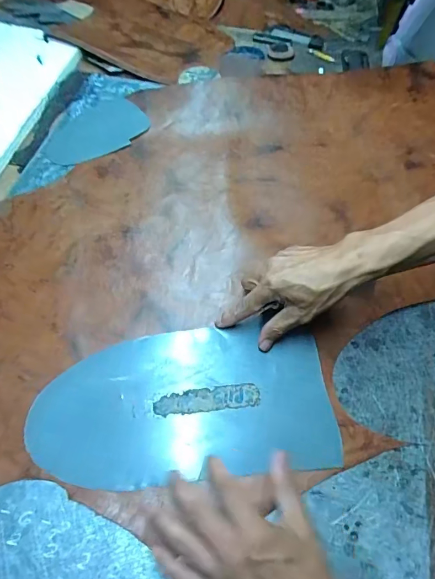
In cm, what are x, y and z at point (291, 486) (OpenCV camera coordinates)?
(6.6, 17.5, 33.9)

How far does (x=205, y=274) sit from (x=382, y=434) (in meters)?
0.263

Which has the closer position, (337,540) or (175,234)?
(337,540)

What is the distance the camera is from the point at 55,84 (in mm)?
643

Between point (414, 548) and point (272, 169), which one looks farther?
point (272, 169)

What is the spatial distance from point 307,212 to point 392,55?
6.607 feet

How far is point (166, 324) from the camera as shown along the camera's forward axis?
443mm

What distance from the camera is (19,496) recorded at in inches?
13.78

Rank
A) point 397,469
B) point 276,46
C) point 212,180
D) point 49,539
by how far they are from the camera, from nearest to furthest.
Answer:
point 49,539, point 397,469, point 212,180, point 276,46

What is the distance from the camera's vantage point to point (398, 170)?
56.8cm

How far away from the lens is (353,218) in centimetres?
53.3

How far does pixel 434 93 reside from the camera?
61.6 centimetres

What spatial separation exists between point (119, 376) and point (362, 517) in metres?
0.273

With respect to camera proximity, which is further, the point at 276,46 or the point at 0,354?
the point at 276,46

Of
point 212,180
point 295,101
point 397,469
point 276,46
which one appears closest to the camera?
point 397,469

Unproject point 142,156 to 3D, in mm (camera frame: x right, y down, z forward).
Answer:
(-115, -203, 578)

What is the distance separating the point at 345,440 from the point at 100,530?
0.810ft

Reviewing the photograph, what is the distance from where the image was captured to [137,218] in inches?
20.32

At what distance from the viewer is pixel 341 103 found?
625 millimetres

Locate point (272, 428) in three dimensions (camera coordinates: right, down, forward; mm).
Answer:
(56, 141, 385)

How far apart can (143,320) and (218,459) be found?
0.176 metres

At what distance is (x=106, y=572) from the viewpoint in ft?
1.065

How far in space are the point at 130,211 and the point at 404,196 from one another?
1.291ft
